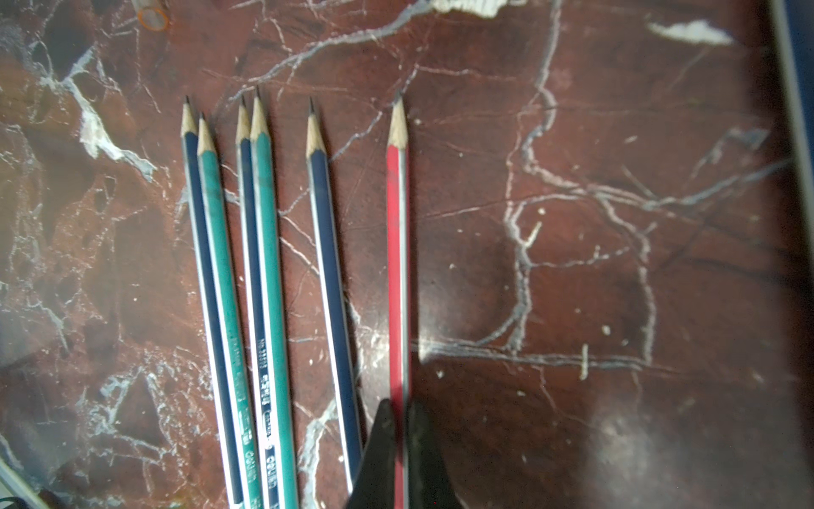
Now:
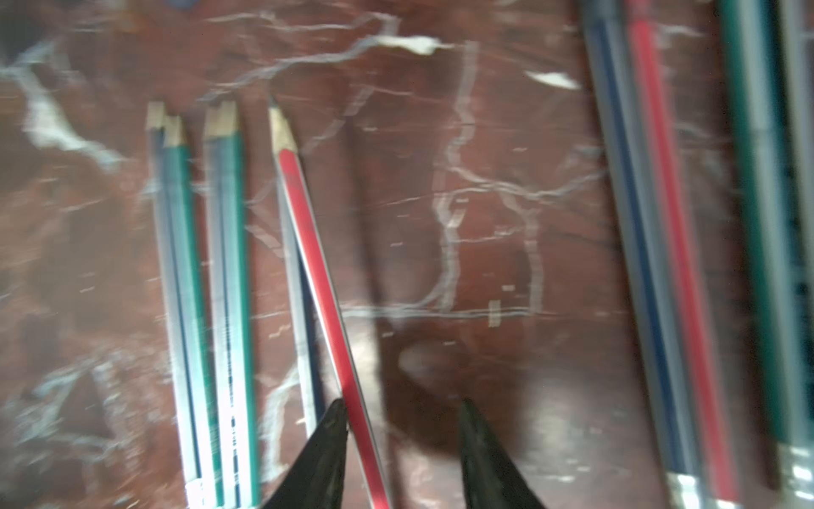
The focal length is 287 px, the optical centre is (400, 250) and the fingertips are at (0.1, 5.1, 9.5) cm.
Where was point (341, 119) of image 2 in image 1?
[382, 111]
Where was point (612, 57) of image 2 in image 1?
out of view
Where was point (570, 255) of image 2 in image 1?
[708, 291]
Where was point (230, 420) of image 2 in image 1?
[268, 449]
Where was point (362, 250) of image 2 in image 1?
[410, 272]
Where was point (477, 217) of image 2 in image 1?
[564, 234]
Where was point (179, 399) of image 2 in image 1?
[220, 416]
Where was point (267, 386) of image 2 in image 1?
[306, 415]
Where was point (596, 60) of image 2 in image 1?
out of view
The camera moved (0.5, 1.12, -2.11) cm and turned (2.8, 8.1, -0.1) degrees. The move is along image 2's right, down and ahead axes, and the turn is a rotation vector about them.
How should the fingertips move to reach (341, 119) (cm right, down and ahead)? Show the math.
Match in image 1: (382, 111)
Lens distortion: small
Without the rotation = (382, 111) rotated by (-2.8, -8.1, 0.1) degrees = (342, 125)
Disparity in y = 125 - 119 = 6 px, too small to triangulate
Depth ~ 11.6 cm
Right of the camera ~ -2.4 cm
Down from the camera ~ -4.9 cm
Offset = (right, down, depth) - fingertips = (-2.4, -4.9, 11.6) - (0.1, 5.1, 9.5) = (-2.5, -10.0, 2.1) cm
Is that point where the fingertips would close? no
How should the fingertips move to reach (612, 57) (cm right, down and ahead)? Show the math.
Match in image 1: out of view, so can't triangulate
Depth ~ 8.9 cm
Right of the camera ~ 6.6 cm
Down from the camera ~ -5.6 cm
Offset = (right, down, depth) - fingertips = (6.6, -5.6, 8.9) - (0.1, 5.1, 9.5) = (6.5, -10.7, -0.6) cm
Is that point where the fingertips would close? no
